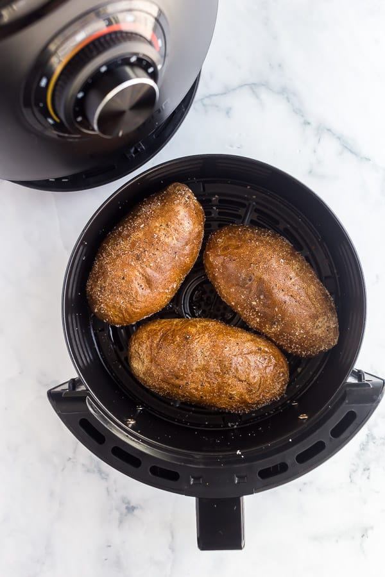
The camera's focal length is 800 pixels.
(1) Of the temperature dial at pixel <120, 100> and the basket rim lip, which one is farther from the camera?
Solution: the basket rim lip
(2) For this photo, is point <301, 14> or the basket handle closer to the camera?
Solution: the basket handle
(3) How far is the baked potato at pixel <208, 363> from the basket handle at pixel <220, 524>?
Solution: 11.5 centimetres
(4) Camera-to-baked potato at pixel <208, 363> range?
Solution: 59.4 centimetres
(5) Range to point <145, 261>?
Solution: 59.8 centimetres
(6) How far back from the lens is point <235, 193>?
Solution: 64.0 centimetres
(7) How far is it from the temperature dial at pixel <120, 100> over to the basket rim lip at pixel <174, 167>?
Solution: 15.4 centimetres
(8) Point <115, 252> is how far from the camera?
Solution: 60.2 centimetres
